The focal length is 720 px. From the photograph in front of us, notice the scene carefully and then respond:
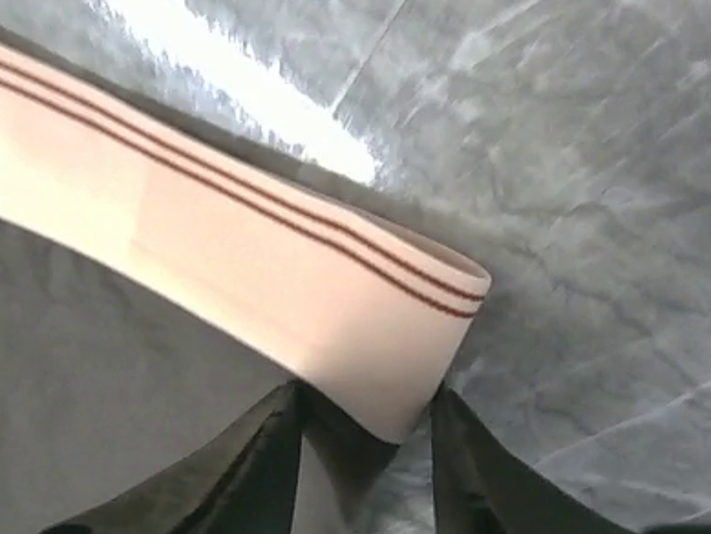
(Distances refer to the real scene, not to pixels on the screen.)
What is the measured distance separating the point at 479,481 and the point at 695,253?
2.48 inches

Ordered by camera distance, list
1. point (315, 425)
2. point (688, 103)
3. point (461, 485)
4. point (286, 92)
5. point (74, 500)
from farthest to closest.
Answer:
point (74, 500) > point (315, 425) > point (286, 92) > point (688, 103) > point (461, 485)

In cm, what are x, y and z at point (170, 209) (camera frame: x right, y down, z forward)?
(-3.6, -1.1, 14.5)

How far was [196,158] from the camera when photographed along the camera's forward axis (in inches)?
5.56

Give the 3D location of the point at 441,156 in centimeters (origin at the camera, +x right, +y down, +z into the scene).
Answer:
(1.6, -2.0, 13.3)

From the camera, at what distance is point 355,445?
0.519ft

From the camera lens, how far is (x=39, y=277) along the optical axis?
0.170 meters

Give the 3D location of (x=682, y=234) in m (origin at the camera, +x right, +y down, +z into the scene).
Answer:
(0.058, -0.006, 0.124)

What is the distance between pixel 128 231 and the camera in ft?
0.489

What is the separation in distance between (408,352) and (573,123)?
0.051 m

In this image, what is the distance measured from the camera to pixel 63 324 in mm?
173

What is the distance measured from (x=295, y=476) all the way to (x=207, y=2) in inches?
3.54

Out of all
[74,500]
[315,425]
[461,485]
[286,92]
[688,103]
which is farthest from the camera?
[74,500]

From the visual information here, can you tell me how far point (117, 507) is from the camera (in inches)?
3.37

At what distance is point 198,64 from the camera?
14.1cm

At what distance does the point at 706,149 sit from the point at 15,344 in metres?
0.160

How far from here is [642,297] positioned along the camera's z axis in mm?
130

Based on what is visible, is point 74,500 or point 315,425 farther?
point 74,500

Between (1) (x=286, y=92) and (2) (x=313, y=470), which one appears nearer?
(1) (x=286, y=92)

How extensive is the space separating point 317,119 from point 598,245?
0.057 metres

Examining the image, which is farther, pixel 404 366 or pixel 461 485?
pixel 404 366

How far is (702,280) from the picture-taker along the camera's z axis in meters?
0.126
